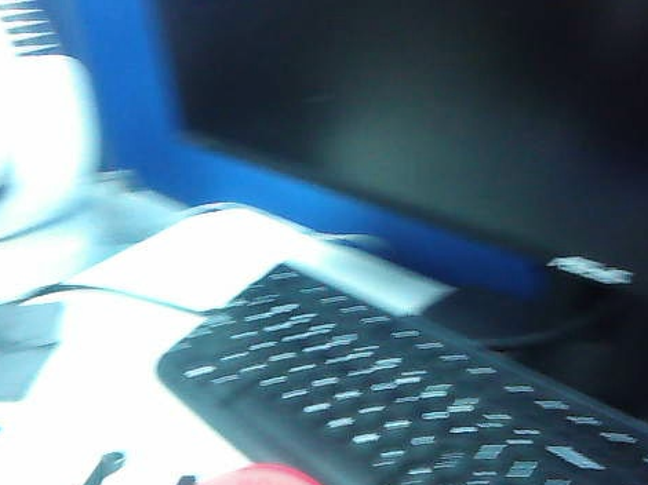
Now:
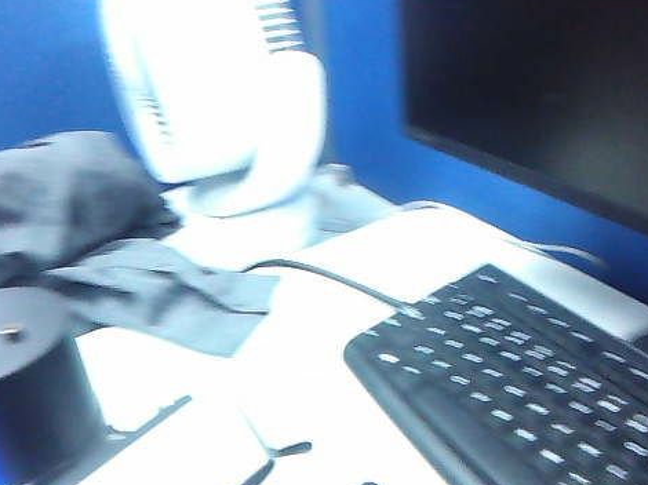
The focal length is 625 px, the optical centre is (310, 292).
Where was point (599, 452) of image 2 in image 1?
[406, 426]
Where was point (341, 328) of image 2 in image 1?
[146, 345]
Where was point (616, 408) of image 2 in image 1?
[416, 379]
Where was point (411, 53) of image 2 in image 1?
[176, 54]
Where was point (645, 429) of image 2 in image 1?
[443, 393]
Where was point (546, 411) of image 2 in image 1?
[356, 395]
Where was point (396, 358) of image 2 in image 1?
[212, 367]
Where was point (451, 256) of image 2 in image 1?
[247, 256]
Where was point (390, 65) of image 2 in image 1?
[156, 66]
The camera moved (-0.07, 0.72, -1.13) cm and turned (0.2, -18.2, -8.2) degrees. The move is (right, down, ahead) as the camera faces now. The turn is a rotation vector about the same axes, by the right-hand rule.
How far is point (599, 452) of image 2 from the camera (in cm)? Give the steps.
Match in image 1: (406, 426)
Lens distortion: small
Without the rotation = (406, 426) rotated by (-0.2, 18.2, 8.2) degrees = (603, 471)
Parallax in y = 471 - 452 = 19 px
Pixels from centre = 471 - 292 = 179 px
Depth = (focal length * move down - pixels from centre * move ahead) / parallax = (625 * 0.72 - 179 * (-1.13)) / 19 = (450 - (-202.27)) / 19 = 652.27 / 19 = 34.3 cm
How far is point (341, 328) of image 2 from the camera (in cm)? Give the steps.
Match in image 1: (146, 345)
Lens distortion: small
Without the rotation = (146, 345) rotated by (-0.2, 18.2, 8.2) degrees = (342, 336)
Parallax in y = 336 - 328 = 8 px, too small to triangulate
Depth ~ 50.7 cm
